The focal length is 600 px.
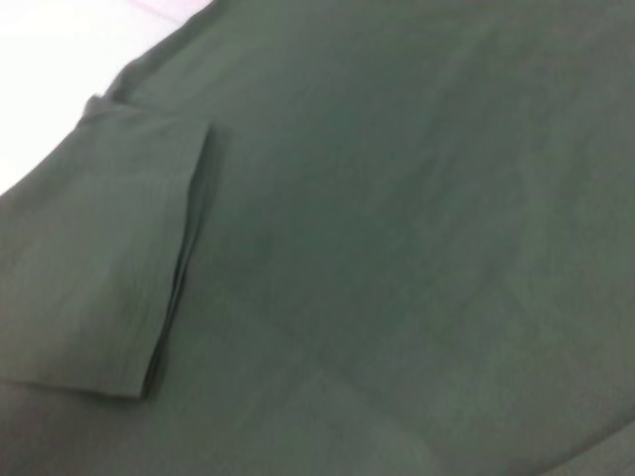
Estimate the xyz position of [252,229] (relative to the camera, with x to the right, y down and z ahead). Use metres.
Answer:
(-0.042, -0.006, 0.357)

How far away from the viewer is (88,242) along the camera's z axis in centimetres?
36.5

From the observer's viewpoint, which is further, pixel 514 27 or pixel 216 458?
pixel 514 27

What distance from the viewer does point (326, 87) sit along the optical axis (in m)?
0.412

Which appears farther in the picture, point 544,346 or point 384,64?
point 384,64

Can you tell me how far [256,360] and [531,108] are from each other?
229 mm

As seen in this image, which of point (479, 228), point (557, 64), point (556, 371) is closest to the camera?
point (556, 371)

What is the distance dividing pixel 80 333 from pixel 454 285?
0.206 metres

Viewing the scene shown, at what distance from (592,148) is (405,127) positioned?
4.37 inches

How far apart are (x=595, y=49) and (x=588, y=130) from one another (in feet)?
0.237

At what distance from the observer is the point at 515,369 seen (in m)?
0.292

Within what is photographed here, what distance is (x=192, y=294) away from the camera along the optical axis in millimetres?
340

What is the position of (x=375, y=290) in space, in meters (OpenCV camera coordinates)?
(0.028, 0.027, 0.324)

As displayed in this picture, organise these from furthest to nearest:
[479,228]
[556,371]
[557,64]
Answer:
[557,64]
[479,228]
[556,371]

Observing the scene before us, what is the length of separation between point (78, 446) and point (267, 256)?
0.448ft

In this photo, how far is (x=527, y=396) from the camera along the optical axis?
0.933ft

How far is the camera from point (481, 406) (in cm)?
28.5

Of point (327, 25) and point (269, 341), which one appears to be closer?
point (269, 341)

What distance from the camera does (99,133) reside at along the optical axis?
406mm

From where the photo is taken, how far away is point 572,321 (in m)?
0.301

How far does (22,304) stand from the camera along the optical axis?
1.144 ft

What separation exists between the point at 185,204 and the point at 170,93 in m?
0.102

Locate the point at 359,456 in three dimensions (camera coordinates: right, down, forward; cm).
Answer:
(1.7, 10.1, 28.0)
